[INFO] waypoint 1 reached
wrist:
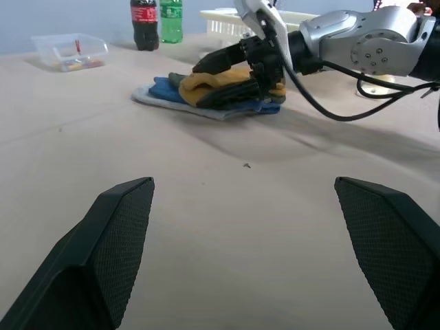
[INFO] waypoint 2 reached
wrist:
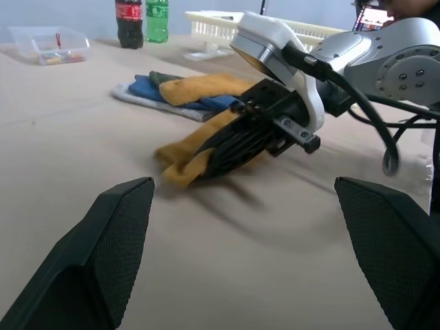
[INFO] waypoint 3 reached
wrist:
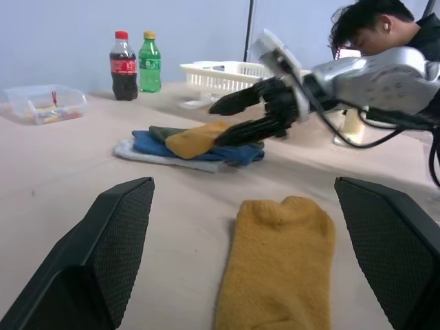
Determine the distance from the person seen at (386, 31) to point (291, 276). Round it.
Looks like 0.97 meters.
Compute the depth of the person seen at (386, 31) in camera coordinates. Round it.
0.87 meters from the camera.
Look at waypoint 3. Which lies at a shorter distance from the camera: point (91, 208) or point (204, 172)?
point (91, 208)
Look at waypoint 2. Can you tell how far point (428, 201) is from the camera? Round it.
I'd estimate 0.26 meters.
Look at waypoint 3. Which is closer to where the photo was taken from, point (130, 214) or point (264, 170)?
Point (130, 214) is nearer the lens.
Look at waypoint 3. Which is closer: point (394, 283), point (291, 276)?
Point (394, 283) is the nearer one.
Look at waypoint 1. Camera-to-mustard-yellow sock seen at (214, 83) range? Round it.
Depth: 0.35 meters.
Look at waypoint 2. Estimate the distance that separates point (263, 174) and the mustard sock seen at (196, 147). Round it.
approx 0.07 meters
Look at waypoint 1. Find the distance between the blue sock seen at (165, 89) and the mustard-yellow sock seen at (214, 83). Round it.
Straight line: 0.09 meters.
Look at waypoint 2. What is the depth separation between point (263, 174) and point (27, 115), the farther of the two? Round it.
About 0.06 meters further away.
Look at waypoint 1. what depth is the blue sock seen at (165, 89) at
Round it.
Roughly 0.40 meters from the viewpoint.
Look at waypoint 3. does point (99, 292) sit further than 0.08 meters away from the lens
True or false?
false
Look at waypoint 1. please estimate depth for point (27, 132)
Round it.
It's 0.31 meters away.
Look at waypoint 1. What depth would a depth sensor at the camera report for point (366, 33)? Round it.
Point (366, 33) sits about 0.27 meters away.
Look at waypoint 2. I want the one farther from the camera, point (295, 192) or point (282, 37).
The more distant is point (295, 192).
